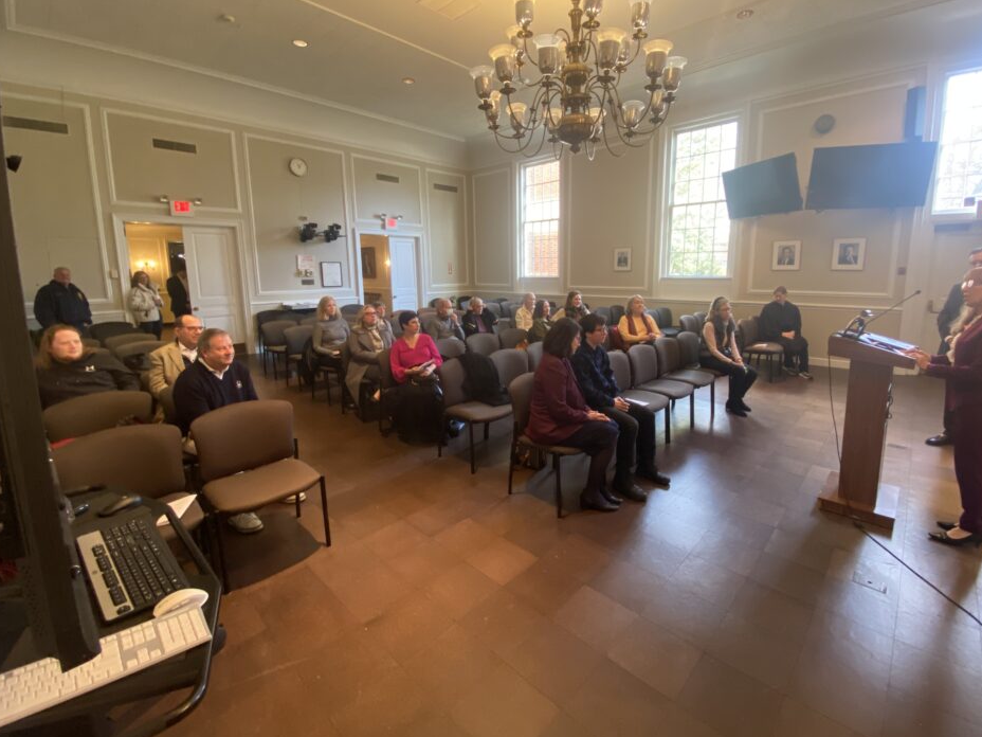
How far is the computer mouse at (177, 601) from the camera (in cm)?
105.3
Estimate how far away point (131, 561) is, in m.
1.17
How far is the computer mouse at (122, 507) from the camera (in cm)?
153.1
